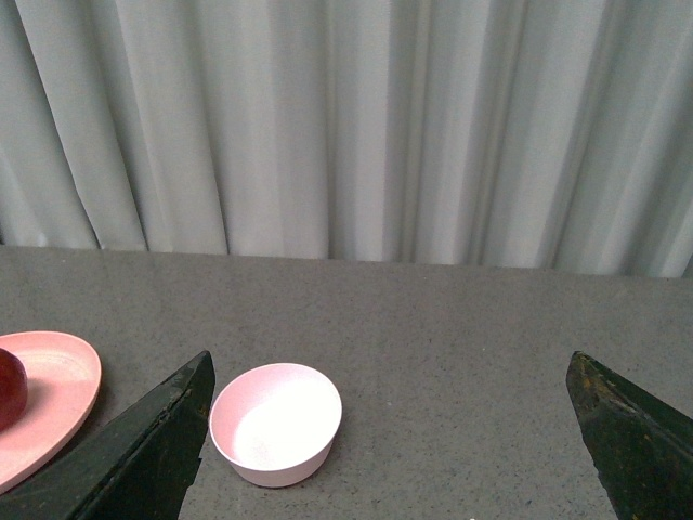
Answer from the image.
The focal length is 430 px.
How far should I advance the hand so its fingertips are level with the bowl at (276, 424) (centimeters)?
The forward distance from the fingertips along the gripper's axis to the bowl at (276, 424) is 22.4 cm.
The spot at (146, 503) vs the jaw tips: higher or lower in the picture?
In the picture, the spot at (146, 503) appears lower than the jaw tips.
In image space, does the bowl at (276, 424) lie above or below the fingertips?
In the frame, the bowl at (276, 424) is below the fingertips.
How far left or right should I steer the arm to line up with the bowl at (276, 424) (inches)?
The lateral move that lines the hand up with the bowl at (276, 424) is 3.2 in to the left.
